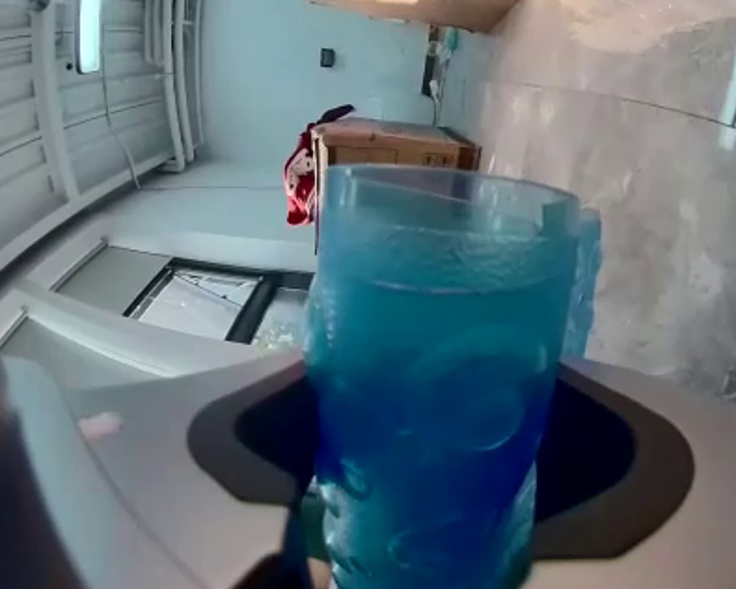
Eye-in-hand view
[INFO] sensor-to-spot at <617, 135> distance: 8.6 inches
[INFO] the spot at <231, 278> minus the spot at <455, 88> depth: 30.6 inches
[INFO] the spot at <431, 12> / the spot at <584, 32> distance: 25.2 inches
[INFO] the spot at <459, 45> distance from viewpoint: 43.3 inches
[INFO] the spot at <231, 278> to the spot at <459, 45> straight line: 80.5 inches
